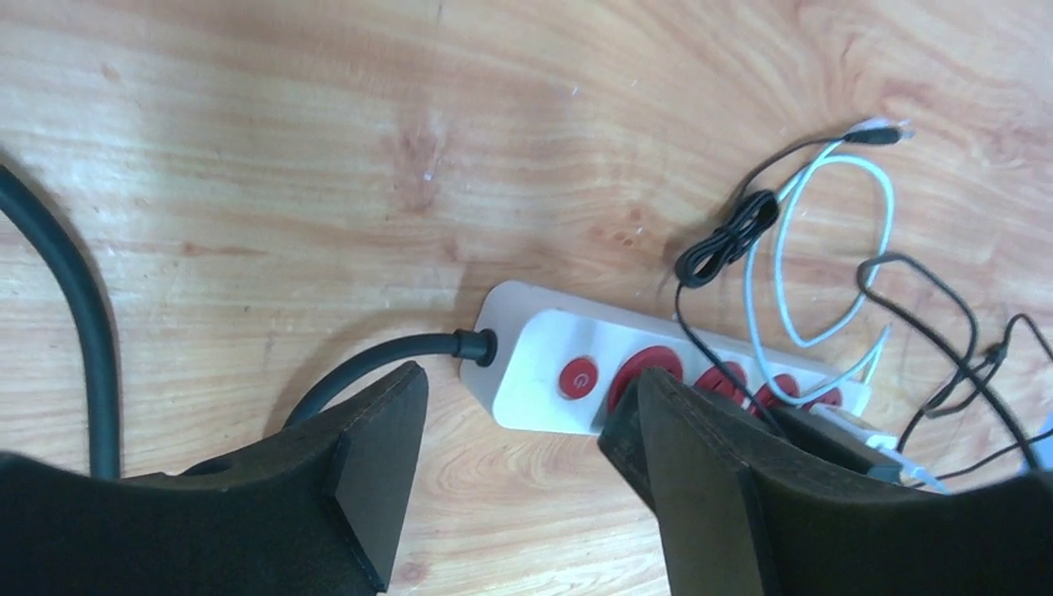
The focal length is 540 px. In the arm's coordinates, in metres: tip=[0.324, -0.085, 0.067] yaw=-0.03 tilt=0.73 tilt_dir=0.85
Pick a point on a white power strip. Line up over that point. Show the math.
White power strip: at (579, 344)
Spot straight below the gripper: (462, 310)
Gap right in the image ≈ 0.031 m
Gap up in the image ≈ -0.008 m
Image right, in the arm's axes = (cos(yaw), sin(yaw)) = (cos(-0.03), sin(-0.03)) = (1.000, -0.030)
Image up, in the arm's axes = (-sin(yaw), cos(yaw)) = (0.030, 1.000)
Move = gap right * image right + gap up * image up = 0.031 * (1.000, -0.030) + (-0.008) * (0.030, 1.000) = (0.031, -0.009) m
New position = tip + move = (0.324, -0.085) + (0.031, -0.009) = (0.355, -0.094) m
Length of the move = sqrt(0.031^2 + (-0.009)^2) = 0.032 m
Lined up before moving (within 0.02 m)? 0.032 >= 0.02, so no
